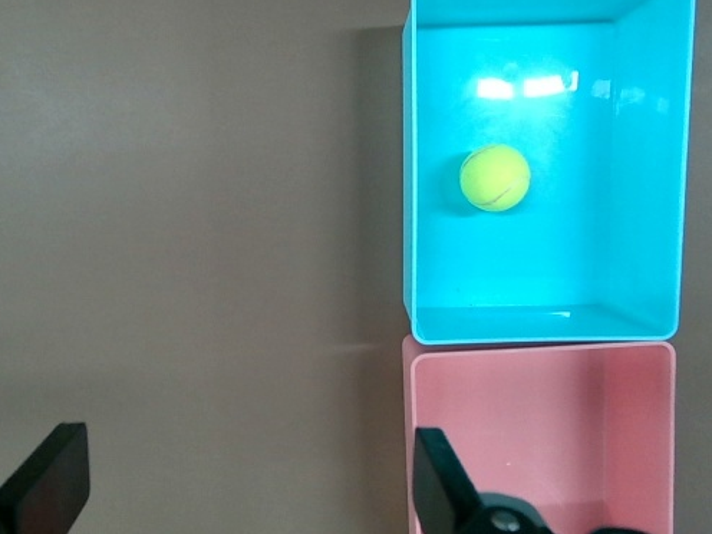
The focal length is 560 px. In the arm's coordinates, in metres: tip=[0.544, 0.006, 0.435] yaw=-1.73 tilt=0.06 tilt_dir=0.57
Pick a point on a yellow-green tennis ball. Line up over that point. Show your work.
Yellow-green tennis ball: at (494, 171)
Spot straight below the gripper: (294, 263)
Gap right in the picture ~ 0.190 m
Gap up in the picture ~ 0.093 m
Picture right, in the arm's axes = (cos(yaw), sin(yaw)) = (cos(-1.73), sin(-1.73)) = (-0.159, -0.987)
Picture up, in the arm's axes = (-sin(yaw), cos(yaw)) = (0.987, -0.159)
Move = gap right * picture right + gap up * picture up = 0.190 * (-0.159, -0.987) + 0.093 * (0.987, -0.159) = (0.062, -0.202) m
New position = tip + move = (0.544, 0.006) + (0.062, -0.202) = (0.606, -0.196) m
Distance to move = sqrt(0.062**2 + (-0.202)**2) = 0.211 m
Lined up already (within 0.02 m)? 0.211 >= 0.02, so no
